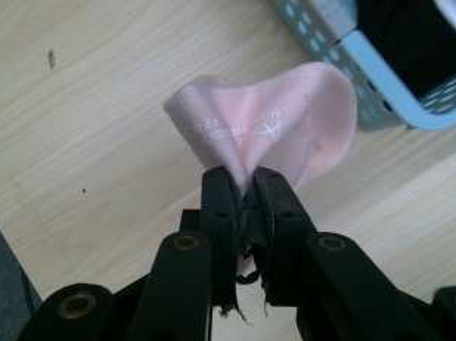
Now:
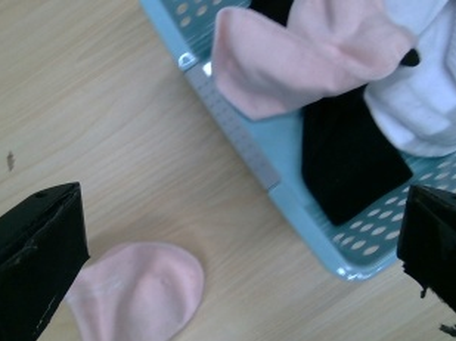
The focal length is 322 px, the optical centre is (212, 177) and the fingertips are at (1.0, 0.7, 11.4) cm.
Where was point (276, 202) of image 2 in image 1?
[350, 51]
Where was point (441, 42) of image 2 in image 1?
out of view
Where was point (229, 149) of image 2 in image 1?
[280, 39]
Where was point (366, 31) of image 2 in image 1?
out of view
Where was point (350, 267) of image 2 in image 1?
[430, 116]
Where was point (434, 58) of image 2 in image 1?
out of view
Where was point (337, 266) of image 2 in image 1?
[418, 117]
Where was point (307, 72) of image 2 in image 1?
out of view
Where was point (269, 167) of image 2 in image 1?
[342, 13]
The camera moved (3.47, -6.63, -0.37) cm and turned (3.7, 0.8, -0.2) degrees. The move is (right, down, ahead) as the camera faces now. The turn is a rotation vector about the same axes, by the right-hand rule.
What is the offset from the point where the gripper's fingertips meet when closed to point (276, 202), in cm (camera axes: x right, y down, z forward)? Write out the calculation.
Match in image 1: (350, 51)
Lens distortion: small
With the camera's turn undone = (350, 51) rotated by (-3.7, -0.8, 0.2) degrees = (342, 76)
Shift in y = 76 - 202 = -126 px
Pixels from centre = 76 - 177 = -101 px
Depth = (focal length * move down - pixels from centre * move ahead) / shift = (322 * (-6.63) - (-101) * (-0.37)) / (-126) = (-2134.86 - 37.37) / (-126) = -2172.23 / (-126) = 17.2 cm
Right of the camera = (x - centre x) * depth / focal length = (276 - 212) * 17.2 / 322 = 3.4 cm
Down from the camera = (y - centre y) * depth / focal length = (202 - 177) * 17.2 / 322 = 1.3 cm
Offset = (right, down, depth) - fingertips = (3.4, 1.3, 17.2) - (1.0, 0.7, 11.4) = (2.4, 0.6, 5.8) cm
Between the fingers? no
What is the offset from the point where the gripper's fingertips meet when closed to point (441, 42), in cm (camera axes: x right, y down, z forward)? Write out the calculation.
Match in image 1: out of view, so can't triangulate
Depth by eye: about 24.5 cm
Right of the camera: about 17.7 cm
Down from the camera: about -10.4 cm
Offset = (right, down, depth) - fingertips = (17.7, -10.4, 24.5) - (1.0, 0.7, 11.4) = (16.7, -11.1, 13.1) cm
Between the fingers? no
